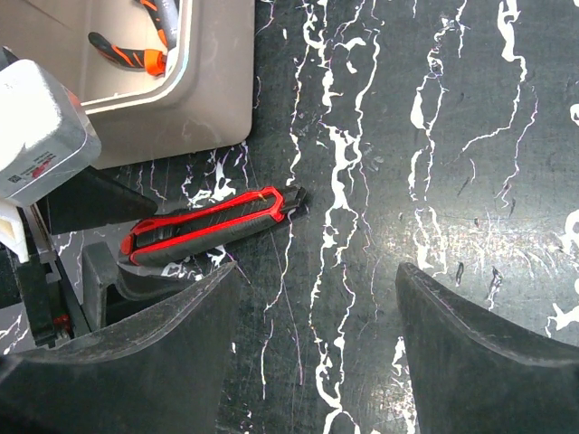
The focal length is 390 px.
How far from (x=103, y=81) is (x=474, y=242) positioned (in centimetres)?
36.0

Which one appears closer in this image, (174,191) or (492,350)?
(492,350)

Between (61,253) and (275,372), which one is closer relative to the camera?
(275,372)

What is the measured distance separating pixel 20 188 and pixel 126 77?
0.25 m

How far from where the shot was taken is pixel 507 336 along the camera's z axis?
0.242 ft

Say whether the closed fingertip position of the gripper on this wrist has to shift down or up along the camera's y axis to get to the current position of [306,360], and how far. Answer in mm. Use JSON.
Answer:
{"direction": "down", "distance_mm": 77}

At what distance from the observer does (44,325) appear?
213 mm

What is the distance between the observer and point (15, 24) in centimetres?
35.8

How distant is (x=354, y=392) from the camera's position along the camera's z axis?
250 mm

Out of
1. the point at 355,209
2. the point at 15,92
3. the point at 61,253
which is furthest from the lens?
the point at 61,253

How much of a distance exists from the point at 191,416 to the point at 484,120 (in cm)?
24.4

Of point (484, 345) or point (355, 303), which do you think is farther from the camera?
point (355, 303)

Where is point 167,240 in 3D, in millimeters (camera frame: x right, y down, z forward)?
(-91, 17, 305)

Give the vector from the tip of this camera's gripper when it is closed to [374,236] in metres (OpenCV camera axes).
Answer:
(0.048, -0.007, 0.115)

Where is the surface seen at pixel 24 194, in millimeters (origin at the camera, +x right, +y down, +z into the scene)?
(-107, -9, 168)

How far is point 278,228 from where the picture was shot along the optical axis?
0.962 ft

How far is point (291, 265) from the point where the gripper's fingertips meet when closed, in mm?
136

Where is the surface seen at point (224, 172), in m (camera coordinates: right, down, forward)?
(-0.051, -0.036, 0.321)

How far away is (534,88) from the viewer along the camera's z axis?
24.1cm

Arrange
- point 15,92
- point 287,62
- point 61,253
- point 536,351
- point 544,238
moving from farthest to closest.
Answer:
point 61,253 → point 287,62 → point 544,238 → point 15,92 → point 536,351

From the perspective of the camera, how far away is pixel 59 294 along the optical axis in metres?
0.22

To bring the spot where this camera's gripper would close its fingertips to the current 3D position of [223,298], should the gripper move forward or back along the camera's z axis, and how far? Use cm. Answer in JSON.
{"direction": "back", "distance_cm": 2.4}

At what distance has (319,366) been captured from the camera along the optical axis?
0.859 ft

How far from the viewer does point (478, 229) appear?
239mm

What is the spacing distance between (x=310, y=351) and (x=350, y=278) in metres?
0.06

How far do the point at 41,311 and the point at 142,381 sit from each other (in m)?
0.17

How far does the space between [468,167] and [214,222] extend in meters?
0.18
